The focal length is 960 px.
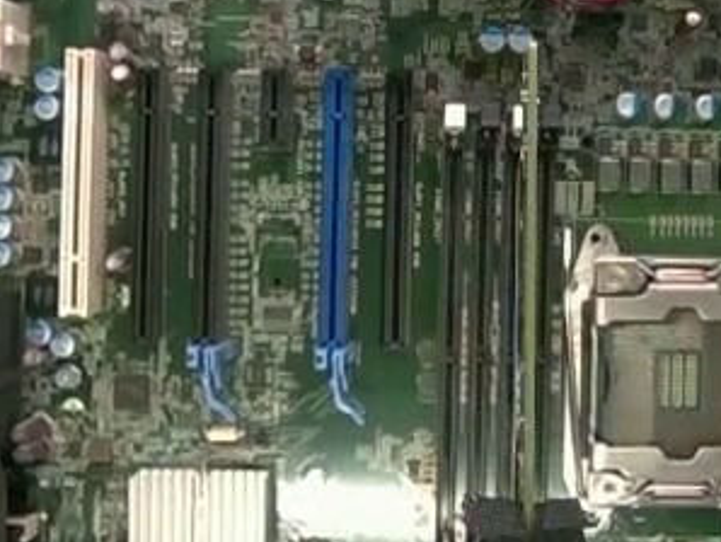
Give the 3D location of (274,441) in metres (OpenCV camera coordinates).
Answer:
(-0.027, 0.056, 0.330)

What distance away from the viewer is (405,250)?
318 mm

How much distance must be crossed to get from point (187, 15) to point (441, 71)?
0.284ft

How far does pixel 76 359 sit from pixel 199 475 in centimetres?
5.6

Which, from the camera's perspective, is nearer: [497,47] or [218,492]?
[497,47]

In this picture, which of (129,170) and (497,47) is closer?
(497,47)

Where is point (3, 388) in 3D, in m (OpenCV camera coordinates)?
(-0.111, 0.036, 0.319)

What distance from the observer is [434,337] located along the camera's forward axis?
1.056 ft

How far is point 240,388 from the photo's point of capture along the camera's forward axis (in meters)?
0.329

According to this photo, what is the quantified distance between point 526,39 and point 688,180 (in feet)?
0.236

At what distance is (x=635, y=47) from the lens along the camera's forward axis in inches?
12.08

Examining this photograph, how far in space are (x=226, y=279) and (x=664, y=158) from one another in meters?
0.151

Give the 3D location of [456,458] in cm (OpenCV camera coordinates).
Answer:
(3.2, 6.2, 32.3)

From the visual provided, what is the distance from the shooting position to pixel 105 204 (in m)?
0.327

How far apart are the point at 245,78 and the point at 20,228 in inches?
3.50

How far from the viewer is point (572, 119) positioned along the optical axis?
1.020 ft

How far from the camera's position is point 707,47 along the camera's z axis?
1.000 feet

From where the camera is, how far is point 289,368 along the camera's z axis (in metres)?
0.327

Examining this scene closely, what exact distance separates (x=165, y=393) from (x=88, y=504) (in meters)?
0.045

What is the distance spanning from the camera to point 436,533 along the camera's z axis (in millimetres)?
326
